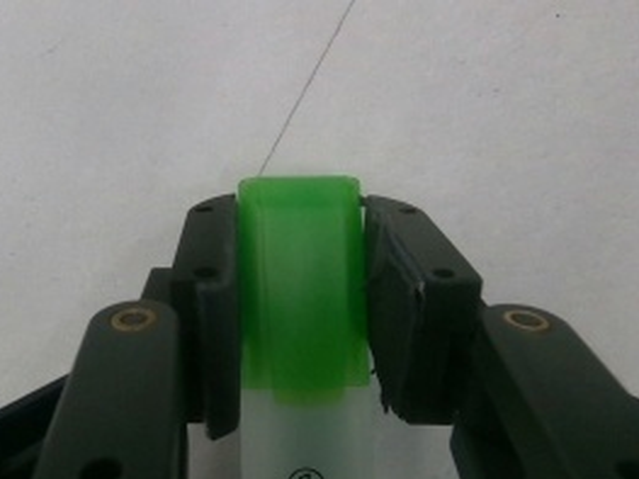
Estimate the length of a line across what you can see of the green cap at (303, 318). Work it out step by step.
Physical size: about 3.9 cm
Opposite edges: (298, 179), (307, 402)
Apparent size = sqrt((307 - 298)^2 + (402 - 179)^2) = 223 px
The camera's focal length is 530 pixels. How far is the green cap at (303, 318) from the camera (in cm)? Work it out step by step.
Distance = focal length * physical size / apparent size = 530 * 3.9 / 223 = 9.3 cm
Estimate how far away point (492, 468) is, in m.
0.073
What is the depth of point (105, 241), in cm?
11.0
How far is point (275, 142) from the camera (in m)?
0.112
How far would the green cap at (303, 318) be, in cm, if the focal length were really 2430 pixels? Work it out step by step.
Distance = focal length * physical size / apparent size = 2430 * 3.9 / 223 = 42.5 cm
